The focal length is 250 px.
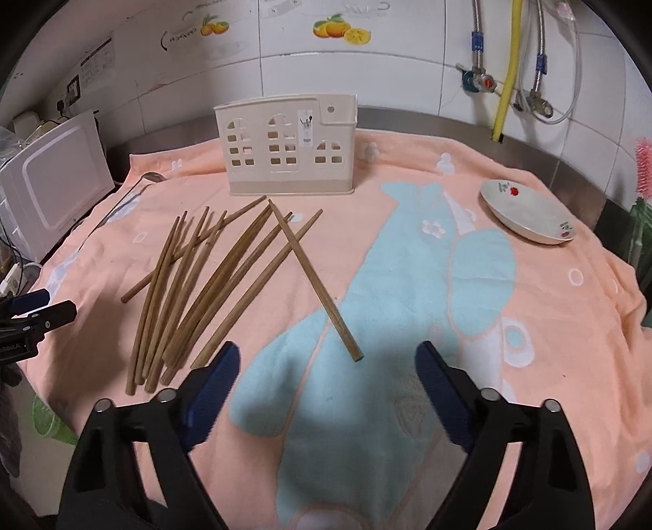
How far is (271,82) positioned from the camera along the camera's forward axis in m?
0.357

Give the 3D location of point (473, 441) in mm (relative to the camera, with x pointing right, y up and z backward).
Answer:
(44, -49, -53)

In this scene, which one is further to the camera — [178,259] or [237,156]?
[237,156]

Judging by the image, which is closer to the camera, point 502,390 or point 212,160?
point 502,390

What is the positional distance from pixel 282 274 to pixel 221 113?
0.803ft

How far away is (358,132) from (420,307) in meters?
0.336

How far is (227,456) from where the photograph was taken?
0.121m

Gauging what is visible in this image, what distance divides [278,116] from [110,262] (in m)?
0.299

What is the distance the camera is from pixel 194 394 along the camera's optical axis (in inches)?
2.72

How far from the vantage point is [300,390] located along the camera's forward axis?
157 millimetres

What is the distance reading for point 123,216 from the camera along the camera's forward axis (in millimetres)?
335

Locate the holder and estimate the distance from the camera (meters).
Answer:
[289, 149], 0.304 meters

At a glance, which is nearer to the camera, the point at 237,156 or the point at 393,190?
the point at 237,156

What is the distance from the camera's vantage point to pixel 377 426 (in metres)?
0.138

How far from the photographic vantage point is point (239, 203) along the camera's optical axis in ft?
1.117

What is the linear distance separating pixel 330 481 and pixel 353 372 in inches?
3.10

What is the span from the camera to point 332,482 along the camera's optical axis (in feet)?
0.368

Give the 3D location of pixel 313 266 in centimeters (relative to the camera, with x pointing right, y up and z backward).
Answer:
(-1.1, 1.0, -24.3)

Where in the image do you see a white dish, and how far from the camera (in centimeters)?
[530,216], 31.1 centimeters
